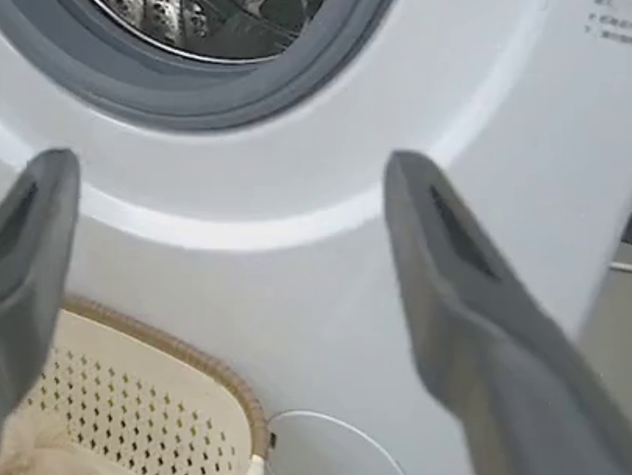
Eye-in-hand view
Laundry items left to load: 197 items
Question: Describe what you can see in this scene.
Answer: A white front-loading washing machine fills most of the view, with its round opening and metal drum at the top. A cream basket with a woven brown rim sits at the lower left with something fluffy and pale inside it. Two grey gripper fingers reach in from the sides.

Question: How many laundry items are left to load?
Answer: 197 items.

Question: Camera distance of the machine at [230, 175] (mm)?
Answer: 496 millimeters

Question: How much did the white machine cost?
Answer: The photo can't tell me that.

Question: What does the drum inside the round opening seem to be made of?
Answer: Shiny metal.

